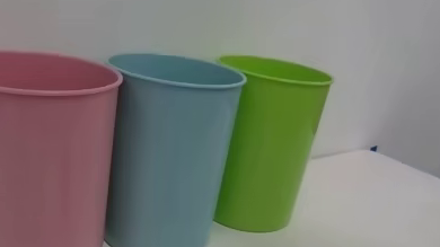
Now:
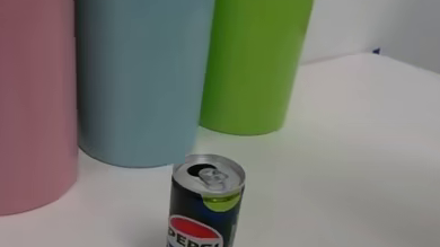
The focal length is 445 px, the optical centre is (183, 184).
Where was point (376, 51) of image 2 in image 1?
[373, 148]
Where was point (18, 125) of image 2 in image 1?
[58, 226]
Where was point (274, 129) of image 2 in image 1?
[281, 227]
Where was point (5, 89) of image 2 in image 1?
[51, 196]
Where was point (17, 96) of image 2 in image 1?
[61, 202]
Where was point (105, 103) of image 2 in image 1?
[132, 202]
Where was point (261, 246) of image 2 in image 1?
out of view
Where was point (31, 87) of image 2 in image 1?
[73, 194]
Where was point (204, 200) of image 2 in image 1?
out of view
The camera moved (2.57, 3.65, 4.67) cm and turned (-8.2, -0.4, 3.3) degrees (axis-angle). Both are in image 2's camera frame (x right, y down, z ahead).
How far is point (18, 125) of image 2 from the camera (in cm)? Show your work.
Same point in image 1: (58, 226)
Lens distortion: small
With the camera's turn undone = (58, 226) rotated by (8.2, 0.4, -3.3) degrees = (63, 169)
Parallax in x = 63 − 18 = 45 px
Pixels from centre = 63 − 183 = -120 px
Depth = (focal length × move right − pixels from centre × move ahead) / parallax = (445 × 2.57 − (-120) × 4.67) / 45 = (1143.65 − (-560.4)) / 45 = 1704.05 / 45 = 37.9 cm
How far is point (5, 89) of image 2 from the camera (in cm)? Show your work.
Same point in image 1: (51, 196)
Lens distortion: small
With the camera's turn undone = (51, 196) rotated by (8.2, 0.4, -3.3) degrees = (53, 140)
Parallax in y = 140 − 89 = 51 px
Pixels from centre = 140 − 184 = -44 px
Depth = (focal length × move down − pixels from centre × move ahead) / parallax = (445 × 3.65 − (-44) × 4.67) / 51 = (1624.25 − (-205.48)) / 51 = 1829.73 / 51 = 35.9 cm
